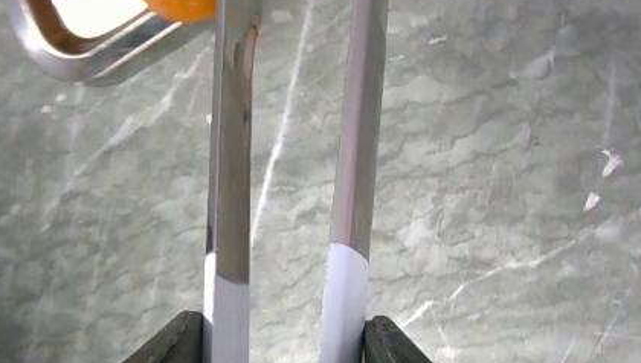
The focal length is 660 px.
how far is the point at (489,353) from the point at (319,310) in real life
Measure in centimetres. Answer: Estimated: 7.3 centimetres.
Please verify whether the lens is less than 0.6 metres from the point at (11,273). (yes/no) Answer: yes
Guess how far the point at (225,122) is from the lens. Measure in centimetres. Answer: 15.0 centimetres.
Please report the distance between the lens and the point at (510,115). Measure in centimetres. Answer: 25.5 centimetres.
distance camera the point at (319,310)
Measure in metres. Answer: Its depth is about 0.285 metres.
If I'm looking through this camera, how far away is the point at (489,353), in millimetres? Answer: Around 261 millimetres.
